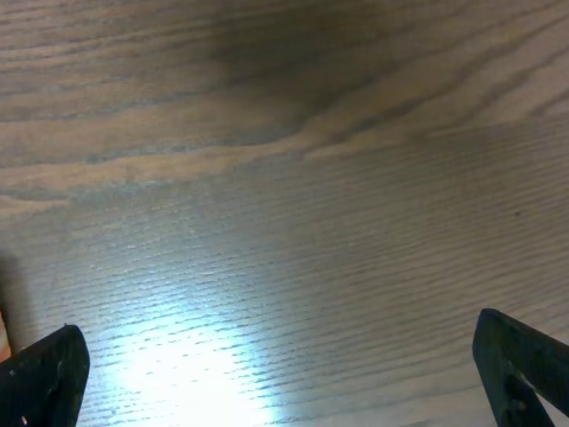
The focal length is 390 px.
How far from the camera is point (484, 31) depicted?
0.23m

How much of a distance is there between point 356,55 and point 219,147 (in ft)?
0.32

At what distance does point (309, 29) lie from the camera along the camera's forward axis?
0.22m

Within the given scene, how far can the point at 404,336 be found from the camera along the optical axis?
0.809ft

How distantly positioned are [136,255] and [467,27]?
23.9 centimetres

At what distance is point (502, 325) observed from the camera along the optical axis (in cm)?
8.7

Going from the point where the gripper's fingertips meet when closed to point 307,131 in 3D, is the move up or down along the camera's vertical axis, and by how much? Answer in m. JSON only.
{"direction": "up", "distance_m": 0.083}

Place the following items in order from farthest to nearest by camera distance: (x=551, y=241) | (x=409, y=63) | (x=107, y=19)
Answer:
(x=551, y=241) > (x=409, y=63) > (x=107, y=19)

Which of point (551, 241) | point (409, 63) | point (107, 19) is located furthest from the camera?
point (551, 241)

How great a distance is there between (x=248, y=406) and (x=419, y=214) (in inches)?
6.28

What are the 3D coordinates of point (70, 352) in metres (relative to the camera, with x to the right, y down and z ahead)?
(-0.050, 0.032, 0.087)

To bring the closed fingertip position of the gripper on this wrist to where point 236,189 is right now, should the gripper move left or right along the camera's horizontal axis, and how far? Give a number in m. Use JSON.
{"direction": "left", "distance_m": 0.025}

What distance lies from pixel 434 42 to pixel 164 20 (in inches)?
6.23

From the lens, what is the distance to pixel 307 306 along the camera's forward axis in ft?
0.78

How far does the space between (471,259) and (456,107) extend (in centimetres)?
9.5

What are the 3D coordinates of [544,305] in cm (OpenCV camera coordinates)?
(17.0, 6.0, 25.6)

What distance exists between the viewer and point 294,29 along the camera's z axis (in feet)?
0.72

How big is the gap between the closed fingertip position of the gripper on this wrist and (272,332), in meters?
0.15

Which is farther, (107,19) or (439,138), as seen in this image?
(439,138)

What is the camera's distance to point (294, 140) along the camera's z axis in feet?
0.74

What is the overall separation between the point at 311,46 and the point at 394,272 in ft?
0.47

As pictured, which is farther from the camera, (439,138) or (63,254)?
(439,138)

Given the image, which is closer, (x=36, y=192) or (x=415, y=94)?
(x=36, y=192)

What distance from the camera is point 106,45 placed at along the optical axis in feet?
0.69

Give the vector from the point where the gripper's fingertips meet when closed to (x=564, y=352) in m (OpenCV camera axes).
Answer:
(0.055, -0.009, -0.023)

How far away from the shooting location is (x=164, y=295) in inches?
8.89

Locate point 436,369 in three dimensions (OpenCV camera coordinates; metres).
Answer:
(0.098, 0.101, 0.251)
